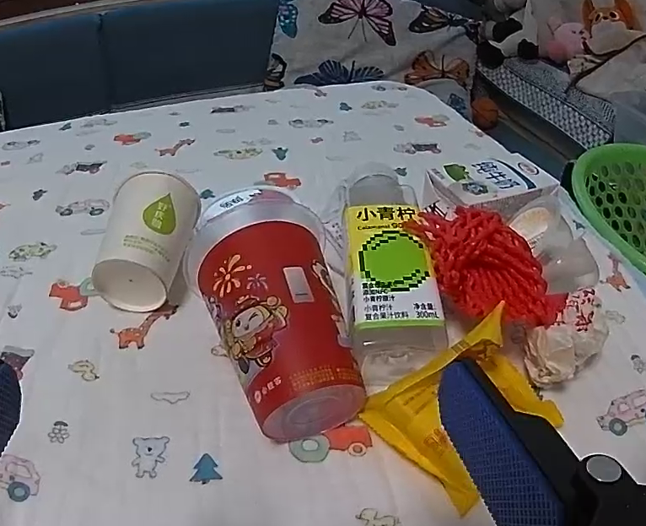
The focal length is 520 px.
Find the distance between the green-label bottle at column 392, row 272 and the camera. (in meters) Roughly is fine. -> ~0.31 meters
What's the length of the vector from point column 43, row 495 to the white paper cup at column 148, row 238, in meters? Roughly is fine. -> ~0.17 meters
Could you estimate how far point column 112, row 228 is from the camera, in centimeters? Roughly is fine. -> ~33 centimeters
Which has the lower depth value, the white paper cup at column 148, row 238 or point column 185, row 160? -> The white paper cup at column 148, row 238
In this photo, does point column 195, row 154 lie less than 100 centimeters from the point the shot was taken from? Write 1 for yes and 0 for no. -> 1
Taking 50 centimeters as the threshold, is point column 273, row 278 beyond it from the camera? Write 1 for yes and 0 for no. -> 0
